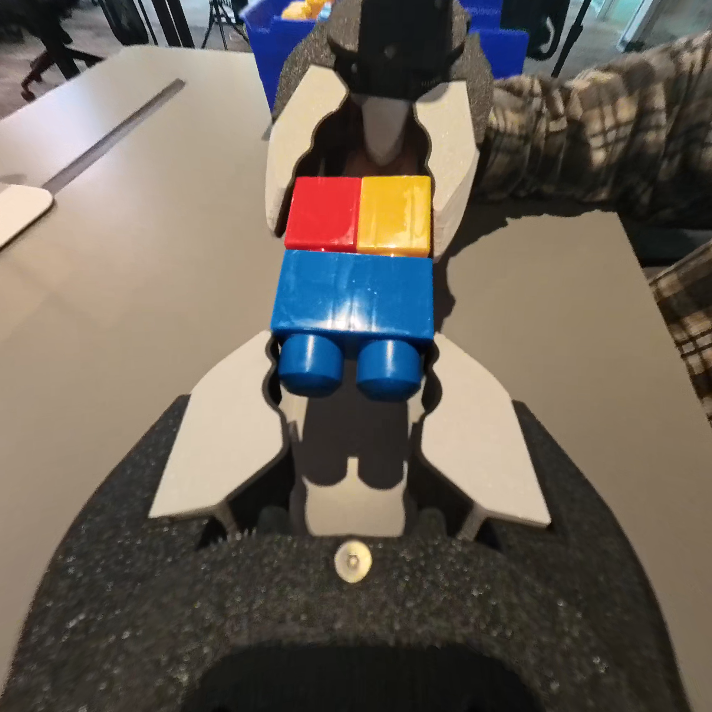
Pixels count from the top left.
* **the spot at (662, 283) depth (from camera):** 27 centimetres.
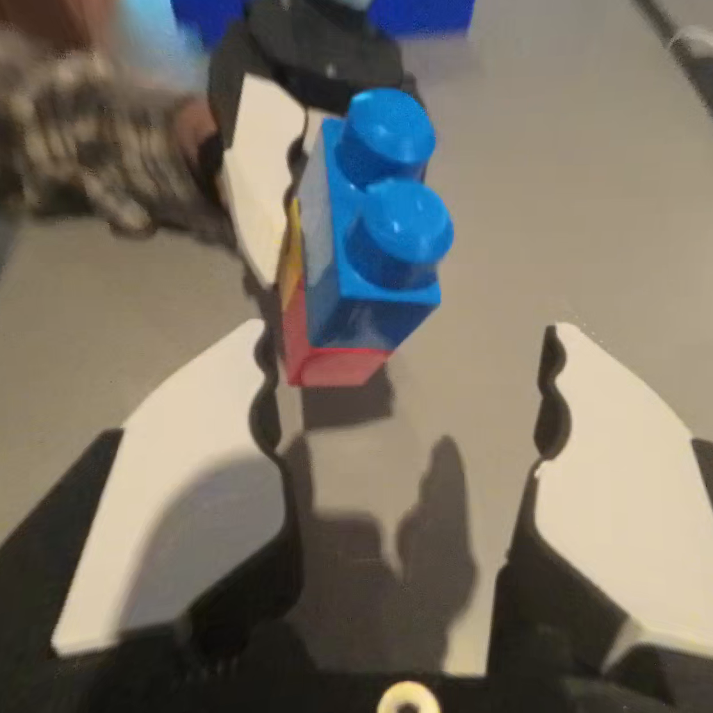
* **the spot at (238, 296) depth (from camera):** 36 centimetres.
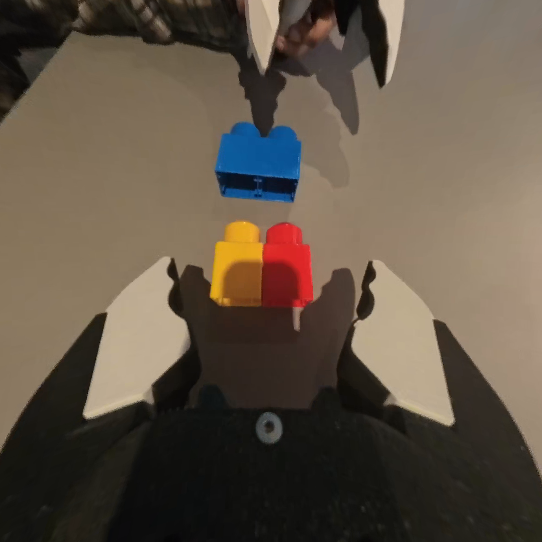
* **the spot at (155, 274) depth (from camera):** 10 centimetres.
